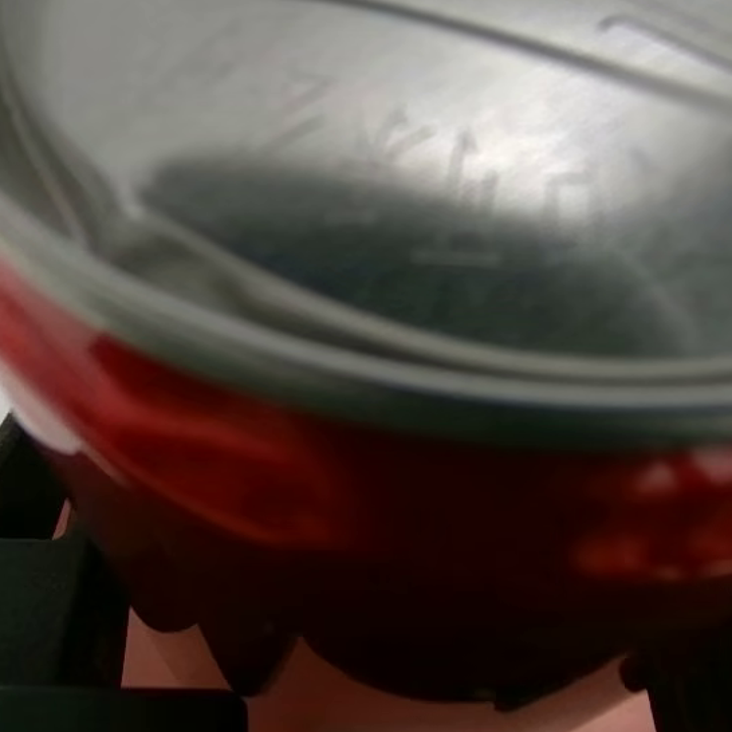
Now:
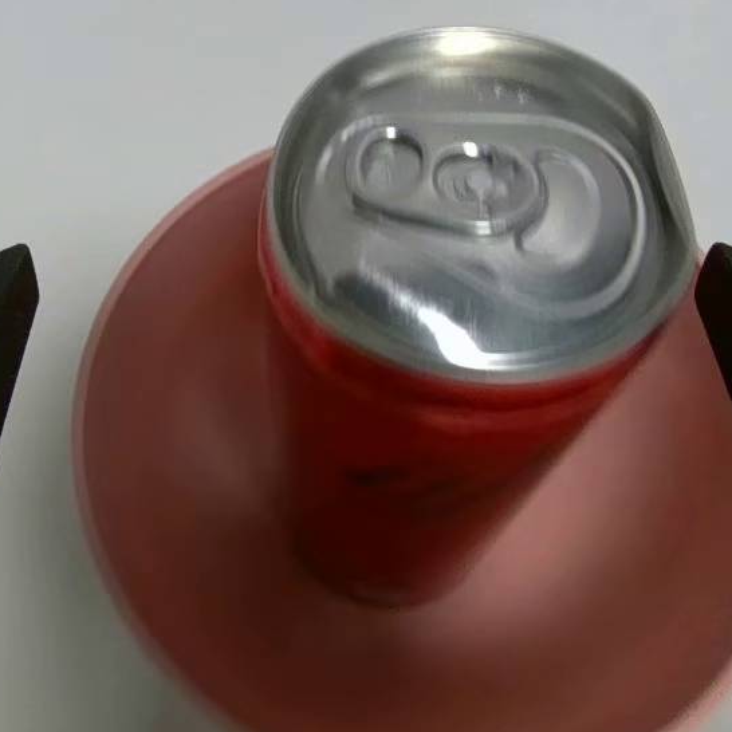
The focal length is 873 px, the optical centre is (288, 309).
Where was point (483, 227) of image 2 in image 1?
moved
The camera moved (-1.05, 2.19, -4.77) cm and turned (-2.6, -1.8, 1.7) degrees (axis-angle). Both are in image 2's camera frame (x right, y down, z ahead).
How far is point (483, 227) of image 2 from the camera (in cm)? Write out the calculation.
Match in image 1: it moved, so can't triangulate
Estimated depth ≈ 12.1 cm
